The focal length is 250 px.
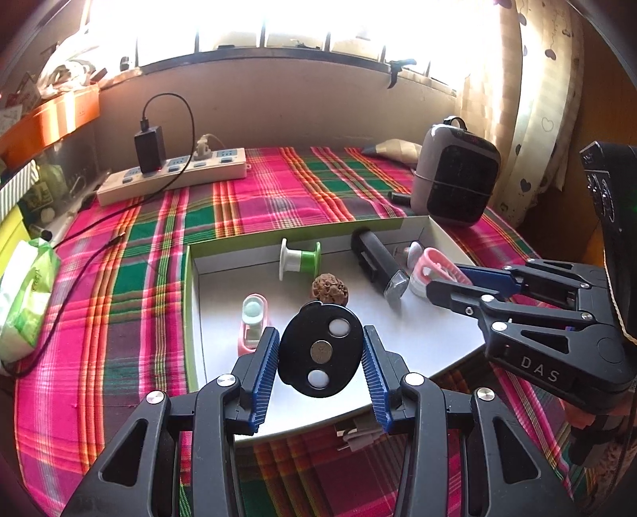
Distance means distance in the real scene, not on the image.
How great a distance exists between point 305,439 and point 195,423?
9.1 centimetres

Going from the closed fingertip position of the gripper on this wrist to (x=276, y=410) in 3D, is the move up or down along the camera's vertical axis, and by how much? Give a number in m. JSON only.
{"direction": "down", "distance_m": 0.051}

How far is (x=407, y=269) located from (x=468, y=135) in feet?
0.62

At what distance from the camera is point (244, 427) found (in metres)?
0.07

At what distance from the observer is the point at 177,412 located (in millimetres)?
63

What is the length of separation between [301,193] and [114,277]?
0.25 metres

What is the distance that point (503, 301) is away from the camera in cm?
11.0

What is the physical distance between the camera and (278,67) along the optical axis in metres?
0.37

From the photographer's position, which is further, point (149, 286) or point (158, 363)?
point (149, 286)

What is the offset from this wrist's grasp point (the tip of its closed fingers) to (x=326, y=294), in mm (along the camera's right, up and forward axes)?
(6, 19, 38)

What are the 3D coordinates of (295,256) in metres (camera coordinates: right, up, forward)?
(-0.018, 0.011, 0.189)

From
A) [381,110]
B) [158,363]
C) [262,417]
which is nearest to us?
[262,417]

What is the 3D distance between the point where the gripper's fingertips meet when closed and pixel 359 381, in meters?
0.05

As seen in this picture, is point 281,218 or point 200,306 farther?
point 281,218

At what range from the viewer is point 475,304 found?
11.7 cm

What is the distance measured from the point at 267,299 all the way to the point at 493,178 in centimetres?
30.9

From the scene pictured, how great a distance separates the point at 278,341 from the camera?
0.12 m

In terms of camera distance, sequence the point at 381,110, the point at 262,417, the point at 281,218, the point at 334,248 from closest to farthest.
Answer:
the point at 262,417 → the point at 334,248 → the point at 281,218 → the point at 381,110

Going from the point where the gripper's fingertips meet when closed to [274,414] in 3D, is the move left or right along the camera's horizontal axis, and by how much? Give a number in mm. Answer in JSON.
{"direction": "left", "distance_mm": 26}

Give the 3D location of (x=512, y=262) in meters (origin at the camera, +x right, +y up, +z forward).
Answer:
(0.283, 0.012, 0.276)

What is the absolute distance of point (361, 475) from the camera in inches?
4.23

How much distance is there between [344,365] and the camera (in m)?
0.11

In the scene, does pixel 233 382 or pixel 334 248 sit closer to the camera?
pixel 233 382

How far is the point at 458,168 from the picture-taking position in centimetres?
24.4

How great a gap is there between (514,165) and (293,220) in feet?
2.76

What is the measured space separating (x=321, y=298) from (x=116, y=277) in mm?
201

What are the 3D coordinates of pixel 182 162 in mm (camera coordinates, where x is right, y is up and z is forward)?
(-212, 169, 314)
